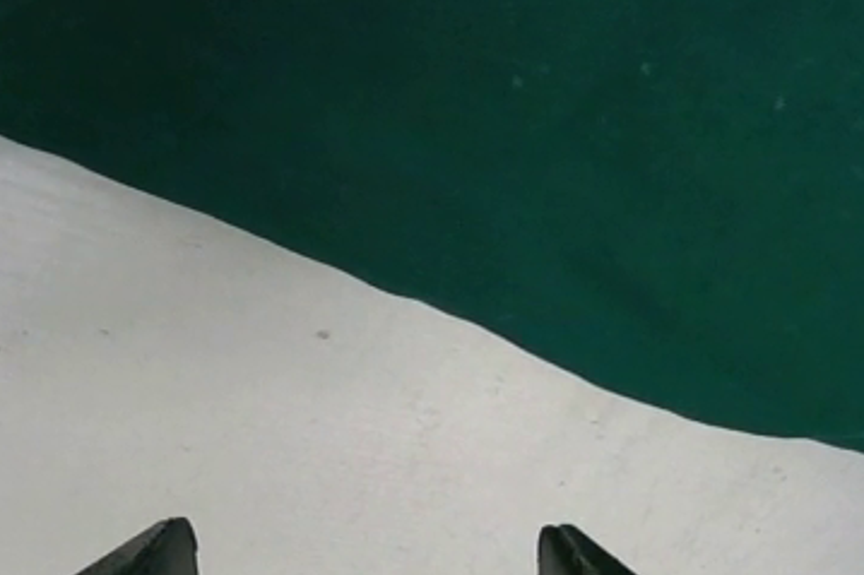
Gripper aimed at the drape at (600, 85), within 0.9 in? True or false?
false
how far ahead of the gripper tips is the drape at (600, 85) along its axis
0.098 m forward.
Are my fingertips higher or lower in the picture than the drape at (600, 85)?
Lower.
